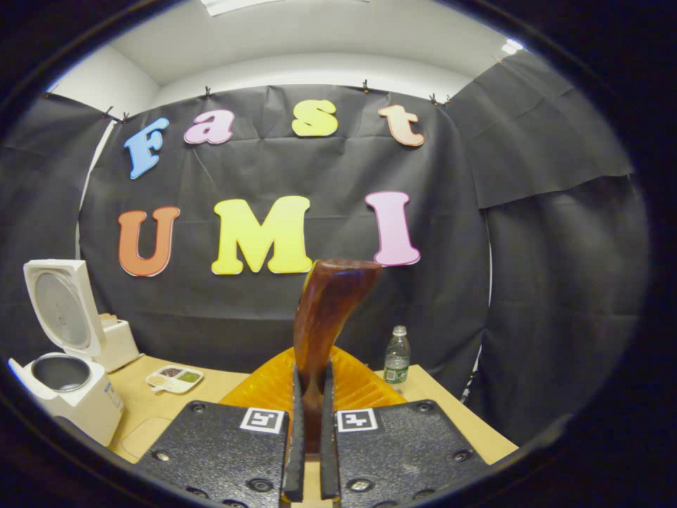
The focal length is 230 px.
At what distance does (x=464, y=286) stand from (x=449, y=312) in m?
0.13

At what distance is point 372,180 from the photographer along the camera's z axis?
79.0 cm

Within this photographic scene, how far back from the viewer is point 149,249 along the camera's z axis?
623 mm

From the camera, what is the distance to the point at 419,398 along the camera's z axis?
42.2cm

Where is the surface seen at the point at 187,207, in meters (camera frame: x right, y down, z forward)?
(-0.555, -0.202, 0.681)

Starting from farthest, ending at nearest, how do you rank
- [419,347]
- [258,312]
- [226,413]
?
1. [419,347]
2. [258,312]
3. [226,413]

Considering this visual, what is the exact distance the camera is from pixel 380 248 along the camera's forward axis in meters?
0.75

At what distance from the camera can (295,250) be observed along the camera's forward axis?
741 millimetres

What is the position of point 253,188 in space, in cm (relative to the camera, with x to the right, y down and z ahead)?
(-30.3, -27.3, 74.5)

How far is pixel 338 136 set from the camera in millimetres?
800

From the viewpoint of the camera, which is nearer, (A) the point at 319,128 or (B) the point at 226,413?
(B) the point at 226,413

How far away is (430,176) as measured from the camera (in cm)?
79.9

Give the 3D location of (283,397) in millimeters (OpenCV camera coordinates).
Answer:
(-20, 65, 71)

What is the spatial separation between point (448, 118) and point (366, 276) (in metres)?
1.26

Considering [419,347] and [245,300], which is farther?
[419,347]

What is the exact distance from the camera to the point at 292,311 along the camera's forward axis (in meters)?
0.71

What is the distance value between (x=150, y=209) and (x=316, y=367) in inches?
36.99

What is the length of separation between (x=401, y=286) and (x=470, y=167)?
685 millimetres

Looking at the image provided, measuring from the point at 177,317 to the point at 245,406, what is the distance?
808 mm

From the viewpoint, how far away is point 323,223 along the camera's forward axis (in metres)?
0.76

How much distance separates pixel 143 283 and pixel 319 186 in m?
0.79

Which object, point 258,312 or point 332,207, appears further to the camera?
point 332,207

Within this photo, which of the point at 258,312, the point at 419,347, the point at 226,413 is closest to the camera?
the point at 226,413
